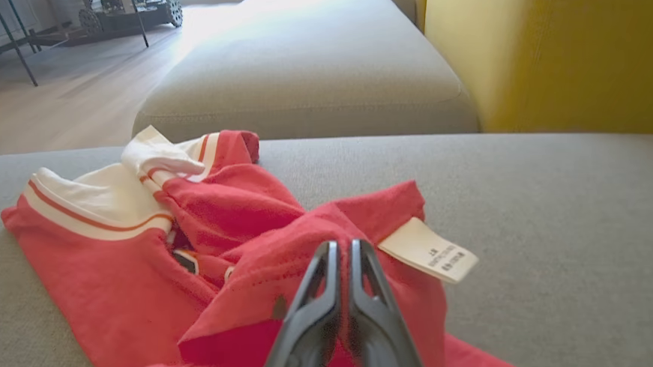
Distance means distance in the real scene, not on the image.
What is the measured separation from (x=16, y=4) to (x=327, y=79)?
2982mm

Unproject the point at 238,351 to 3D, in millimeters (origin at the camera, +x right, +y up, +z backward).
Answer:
(-29, -56, -120)

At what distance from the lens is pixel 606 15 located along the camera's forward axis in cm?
44.8

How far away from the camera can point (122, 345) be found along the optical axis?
0.168 metres

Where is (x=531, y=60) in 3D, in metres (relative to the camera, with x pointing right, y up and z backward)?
(0.281, 0.169, -0.512)

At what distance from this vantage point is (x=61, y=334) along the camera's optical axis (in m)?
0.190

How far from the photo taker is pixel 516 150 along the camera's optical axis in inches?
13.24

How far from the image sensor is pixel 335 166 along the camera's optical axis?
0.320 m

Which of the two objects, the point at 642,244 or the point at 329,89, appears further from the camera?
the point at 329,89

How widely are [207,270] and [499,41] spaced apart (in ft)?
1.863

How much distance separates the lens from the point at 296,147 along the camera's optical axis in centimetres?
36.0

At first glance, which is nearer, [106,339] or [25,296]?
[106,339]

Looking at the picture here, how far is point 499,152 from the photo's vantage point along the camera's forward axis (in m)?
0.334

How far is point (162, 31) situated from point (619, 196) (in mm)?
3054

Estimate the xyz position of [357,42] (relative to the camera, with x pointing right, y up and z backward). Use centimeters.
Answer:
(6.4, 28.5, -77.9)

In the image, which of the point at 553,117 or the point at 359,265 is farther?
the point at 553,117

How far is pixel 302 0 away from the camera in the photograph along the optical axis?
122.7 cm

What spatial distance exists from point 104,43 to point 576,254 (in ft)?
9.908

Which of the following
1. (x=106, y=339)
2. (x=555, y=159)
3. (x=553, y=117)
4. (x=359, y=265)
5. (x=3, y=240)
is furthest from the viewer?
(x=553, y=117)

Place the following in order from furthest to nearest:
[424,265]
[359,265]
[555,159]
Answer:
[555,159] → [424,265] → [359,265]

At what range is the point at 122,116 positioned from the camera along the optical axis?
148.7cm

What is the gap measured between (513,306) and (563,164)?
0.181 m

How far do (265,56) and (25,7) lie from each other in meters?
2.849
